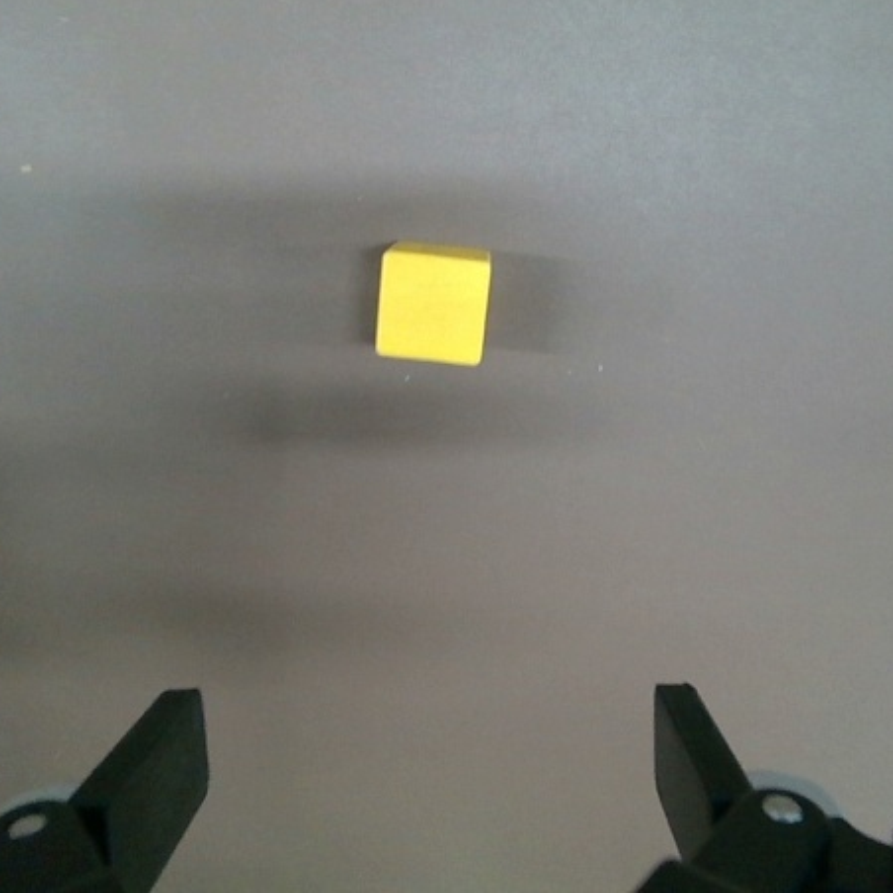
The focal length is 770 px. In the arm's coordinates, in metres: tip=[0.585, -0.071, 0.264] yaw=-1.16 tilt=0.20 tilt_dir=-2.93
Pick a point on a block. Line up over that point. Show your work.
Block: at (435, 305)
Going straight down, the gripper lands at: (475, 378)
Offset right in the picture ≈ -0.016 m
Offset up in the picture ≈ 0.047 m
Picture right, in the arm's axes = (cos(yaw), sin(yaw)) = (cos(-1.16), sin(-1.16)) = (0.399, -0.917)
Picture up, in the arm's axes = (-sin(yaw), cos(yaw)) = (0.917, 0.399)
Move = offset right × picture right + offset up × picture up = -0.016 × (0.399, -0.917) + 0.047 × (0.917, 0.399) = (0.037, 0.033) m
Goal = tip + move = (0.585, -0.071) + (0.037, 0.033) = (0.622, -0.038) m
Length of the move = √(0.037² + 0.033²) = 0.050 m
Lined up already (within 0.02 m)? 0.050 ≥ 0.02, so no
